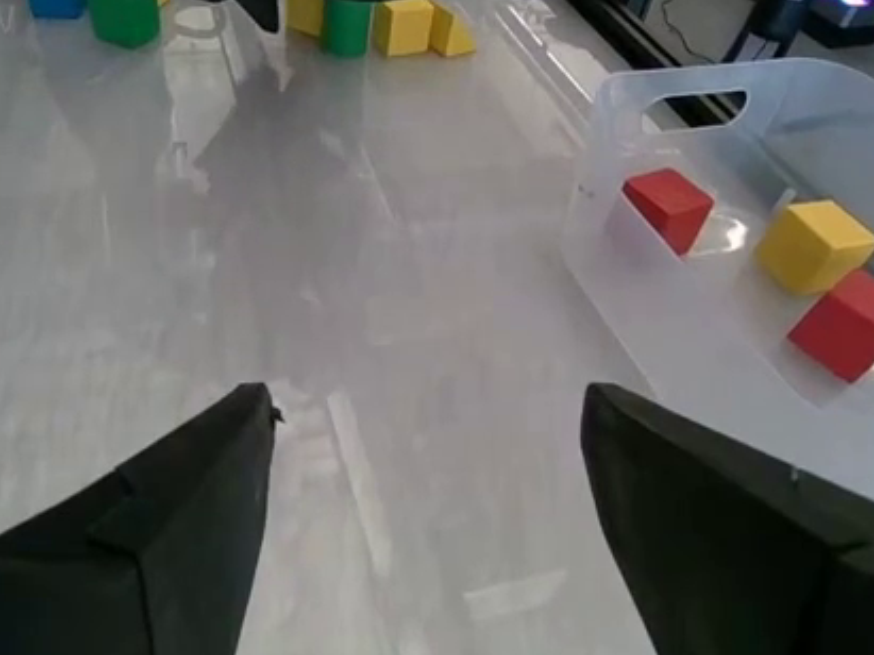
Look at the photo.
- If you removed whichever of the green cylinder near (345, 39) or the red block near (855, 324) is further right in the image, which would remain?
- The green cylinder.
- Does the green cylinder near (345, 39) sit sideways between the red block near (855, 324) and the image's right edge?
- No.
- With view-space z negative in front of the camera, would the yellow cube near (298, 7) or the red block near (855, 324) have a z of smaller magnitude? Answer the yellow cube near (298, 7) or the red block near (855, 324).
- The red block.
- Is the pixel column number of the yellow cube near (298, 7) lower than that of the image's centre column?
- Yes.
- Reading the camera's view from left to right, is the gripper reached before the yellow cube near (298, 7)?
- No.
